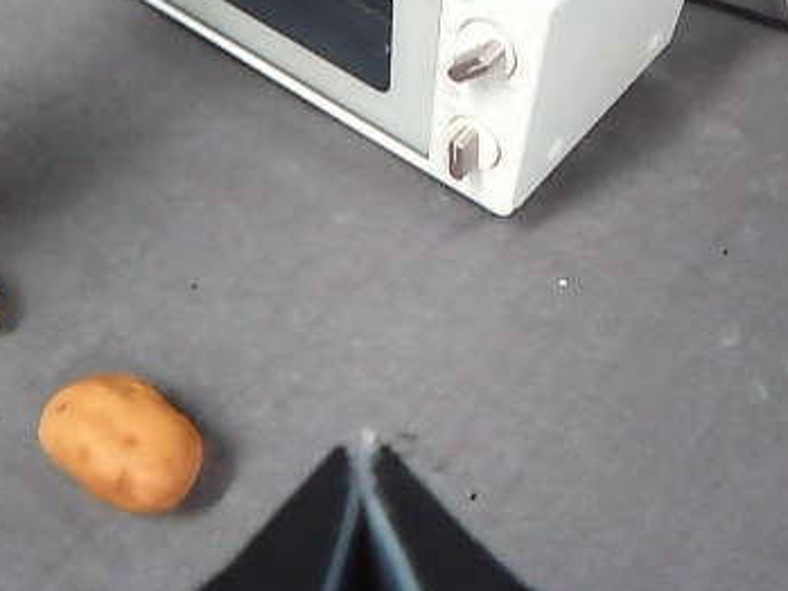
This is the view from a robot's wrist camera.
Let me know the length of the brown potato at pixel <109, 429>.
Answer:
9 cm
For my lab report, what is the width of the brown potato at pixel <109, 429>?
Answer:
6 cm
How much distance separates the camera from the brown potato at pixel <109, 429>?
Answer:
53 cm
